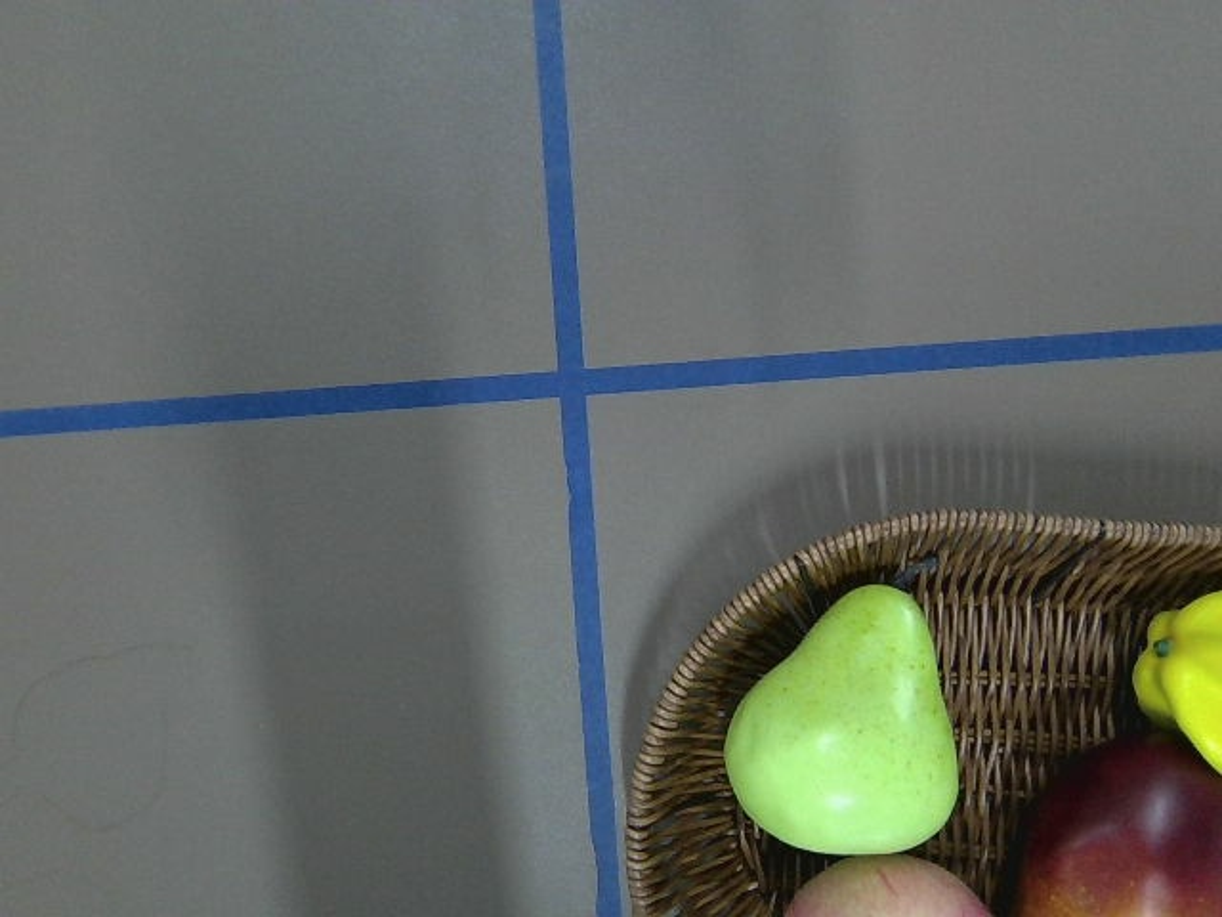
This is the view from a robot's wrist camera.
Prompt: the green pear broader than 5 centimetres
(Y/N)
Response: Y

